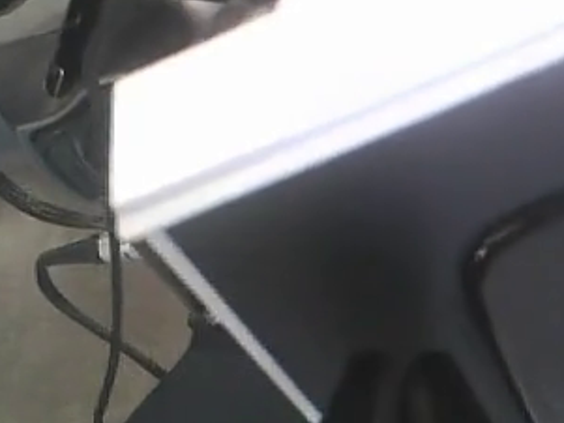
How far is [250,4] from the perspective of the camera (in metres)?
0.29

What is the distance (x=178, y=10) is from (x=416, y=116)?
0.23 metres

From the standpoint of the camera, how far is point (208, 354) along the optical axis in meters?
0.44

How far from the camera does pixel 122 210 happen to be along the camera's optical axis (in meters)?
0.10

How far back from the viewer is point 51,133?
0.35 metres

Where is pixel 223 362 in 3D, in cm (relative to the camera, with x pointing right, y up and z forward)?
(-2.6, -6.9, 43.4)

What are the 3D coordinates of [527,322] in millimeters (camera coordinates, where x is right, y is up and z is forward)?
(32, -15, 118)

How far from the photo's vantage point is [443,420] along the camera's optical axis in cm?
9.7

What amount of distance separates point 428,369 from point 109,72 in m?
0.24

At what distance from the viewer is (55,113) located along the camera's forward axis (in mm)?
346

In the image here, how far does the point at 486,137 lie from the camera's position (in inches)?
3.93

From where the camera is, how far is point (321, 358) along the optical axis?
0.401ft

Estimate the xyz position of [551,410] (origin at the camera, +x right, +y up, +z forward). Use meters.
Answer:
(0.039, -0.029, 0.132)

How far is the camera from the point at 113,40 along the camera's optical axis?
322 mm
